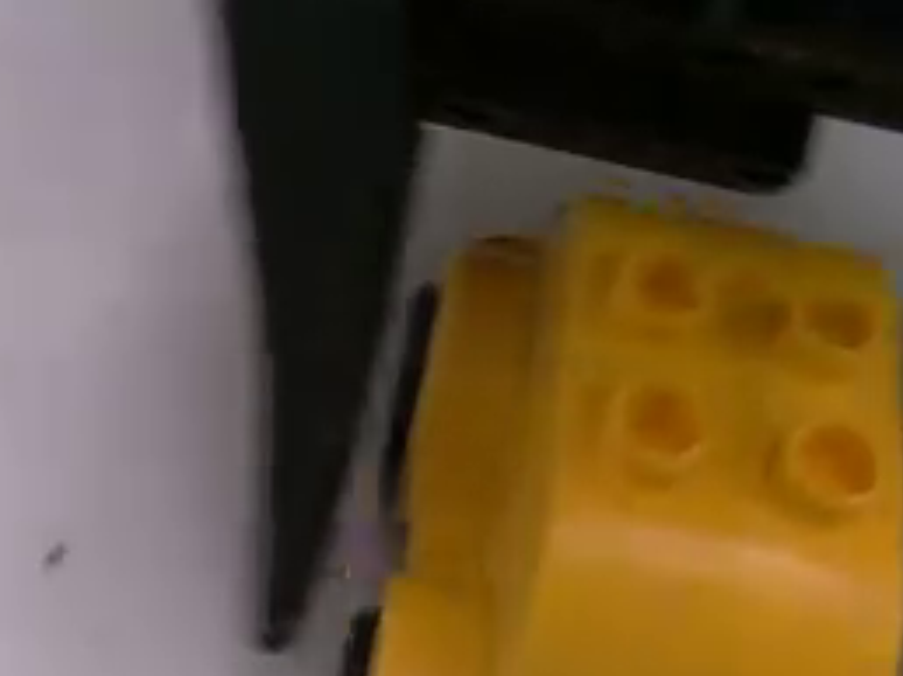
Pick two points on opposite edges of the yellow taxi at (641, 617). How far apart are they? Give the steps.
Actual size ≈ 5.1 cm
Edges: (398, 570), (899, 668)
Size in the image = √((899 − 398)² + (668 − 570)²) = 510 px
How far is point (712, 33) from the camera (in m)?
0.13
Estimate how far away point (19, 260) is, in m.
0.20
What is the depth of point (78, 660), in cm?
17.1
